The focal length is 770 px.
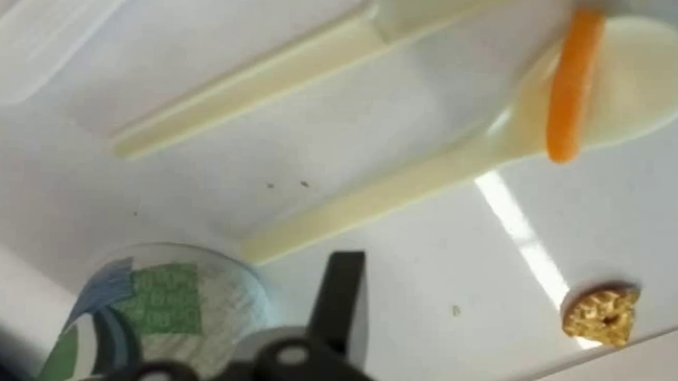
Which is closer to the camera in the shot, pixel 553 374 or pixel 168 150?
pixel 168 150

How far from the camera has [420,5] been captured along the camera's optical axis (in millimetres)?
179

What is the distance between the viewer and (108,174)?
22.5 cm

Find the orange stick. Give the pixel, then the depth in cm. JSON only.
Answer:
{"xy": [576, 86], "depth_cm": 17.8}

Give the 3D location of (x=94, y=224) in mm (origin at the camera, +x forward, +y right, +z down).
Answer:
(241, -73, 11)

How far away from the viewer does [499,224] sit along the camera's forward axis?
0.768ft

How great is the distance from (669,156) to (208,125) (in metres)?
0.13

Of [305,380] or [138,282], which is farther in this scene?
[138,282]

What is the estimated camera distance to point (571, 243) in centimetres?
23.9

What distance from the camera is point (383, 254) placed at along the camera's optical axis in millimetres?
247

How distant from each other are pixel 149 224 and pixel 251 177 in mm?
39

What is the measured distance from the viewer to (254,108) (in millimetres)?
204

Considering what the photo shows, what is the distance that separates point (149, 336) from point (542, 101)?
125mm

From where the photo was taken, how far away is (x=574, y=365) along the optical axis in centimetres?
29.1

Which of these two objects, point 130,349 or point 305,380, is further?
point 130,349

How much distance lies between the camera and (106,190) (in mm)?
230

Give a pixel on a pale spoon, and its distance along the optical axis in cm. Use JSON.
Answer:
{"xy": [422, 179], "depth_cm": 22.0}

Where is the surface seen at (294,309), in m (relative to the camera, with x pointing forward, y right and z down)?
(0.272, -0.015, 0.042)
